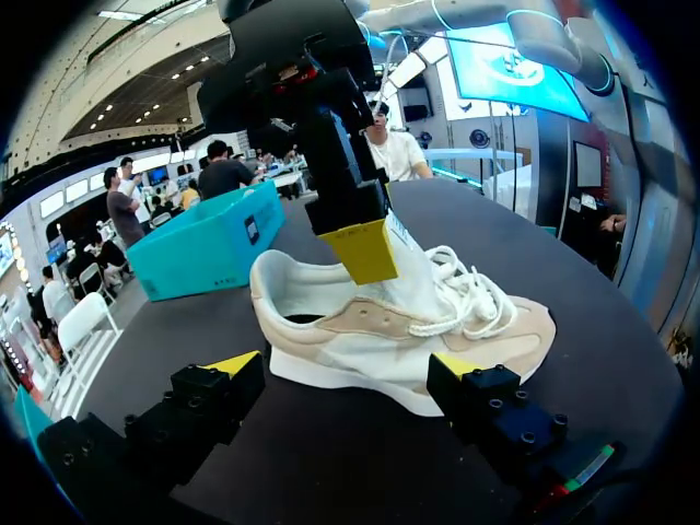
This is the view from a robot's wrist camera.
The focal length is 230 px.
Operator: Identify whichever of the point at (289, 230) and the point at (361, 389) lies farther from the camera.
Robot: the point at (289, 230)
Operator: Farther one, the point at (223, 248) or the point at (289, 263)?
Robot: the point at (223, 248)
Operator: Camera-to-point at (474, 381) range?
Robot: approximately 6.3 centimetres
